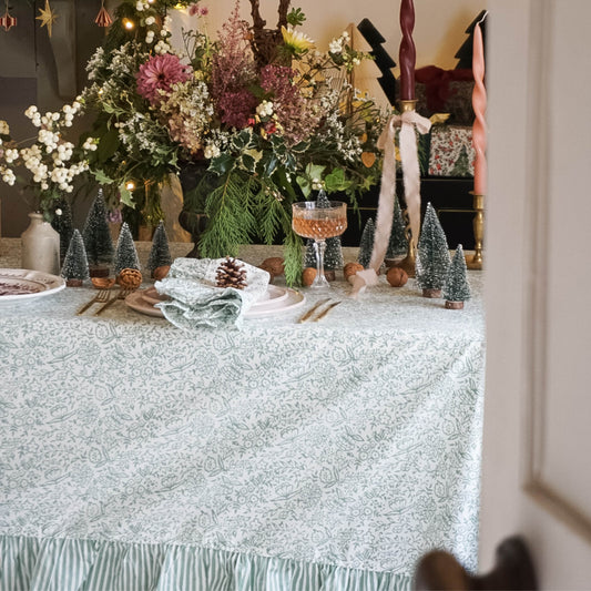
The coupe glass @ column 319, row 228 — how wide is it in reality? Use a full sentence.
From the image, the width of the coupe glass @ column 319, row 228 is estimated at 0.08 metres.
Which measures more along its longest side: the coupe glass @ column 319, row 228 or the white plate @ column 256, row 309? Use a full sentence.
Of the coupe glass @ column 319, row 228 and the white plate @ column 256, row 309, the object with the longer maximum extent is the white plate.
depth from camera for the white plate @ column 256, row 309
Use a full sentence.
Seen from the camera, the white plate @ column 256, row 309 lies at a depth of 2.15 metres.
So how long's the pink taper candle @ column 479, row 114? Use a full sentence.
The length of the pink taper candle @ column 479, row 114 is about 0.28 metres.
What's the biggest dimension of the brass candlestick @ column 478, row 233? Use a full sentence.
A ruler laid along the brass candlestick @ column 478, row 233 would read about 0.12 metres.
